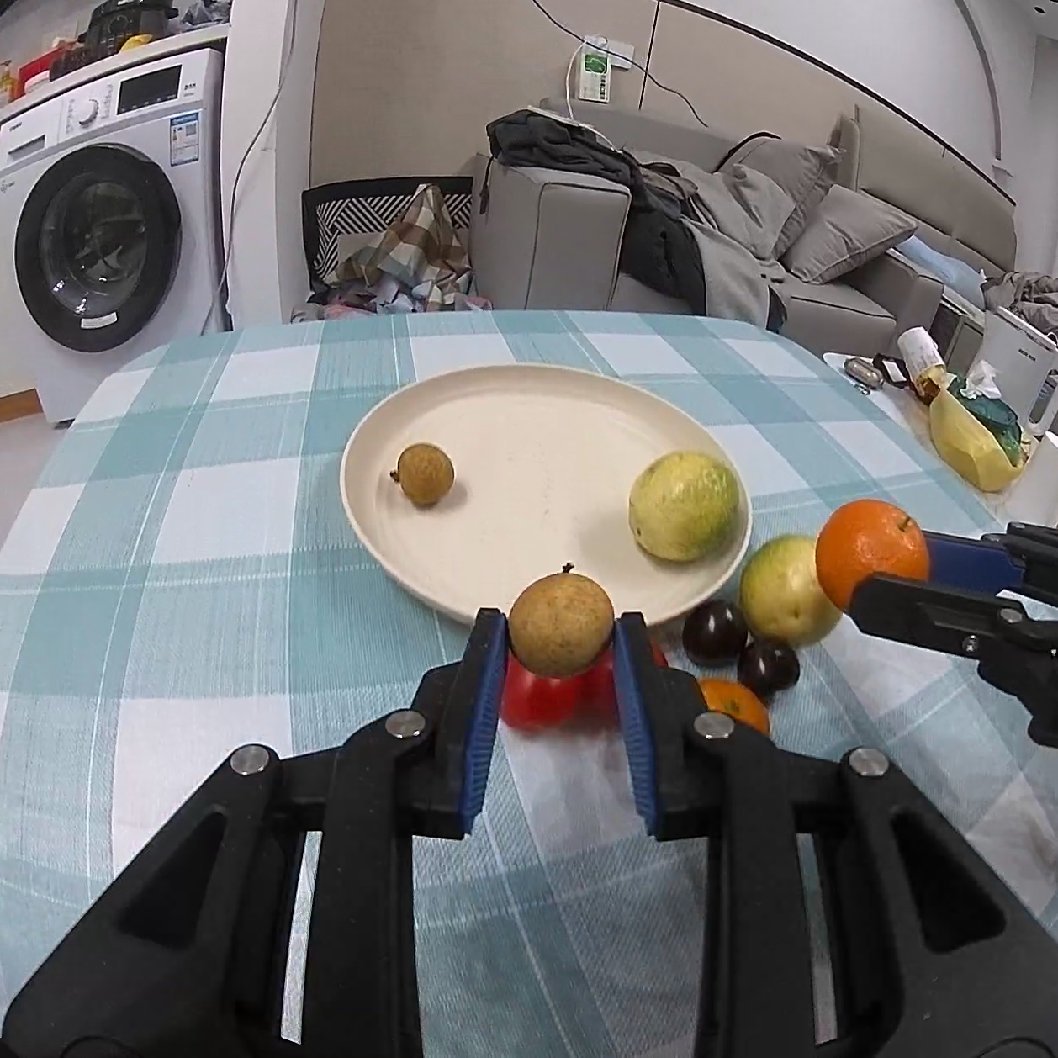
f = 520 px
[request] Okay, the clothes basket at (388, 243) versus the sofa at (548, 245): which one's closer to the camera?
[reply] The sofa
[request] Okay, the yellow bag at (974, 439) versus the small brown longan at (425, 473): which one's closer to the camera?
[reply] The small brown longan
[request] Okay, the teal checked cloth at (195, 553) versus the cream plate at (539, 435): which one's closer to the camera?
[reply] The teal checked cloth
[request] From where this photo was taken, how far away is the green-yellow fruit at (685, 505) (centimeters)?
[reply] Around 20.6 cm
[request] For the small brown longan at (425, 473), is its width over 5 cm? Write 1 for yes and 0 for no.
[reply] 0
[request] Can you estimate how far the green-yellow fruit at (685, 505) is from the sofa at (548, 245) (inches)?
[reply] Around 32.4 in
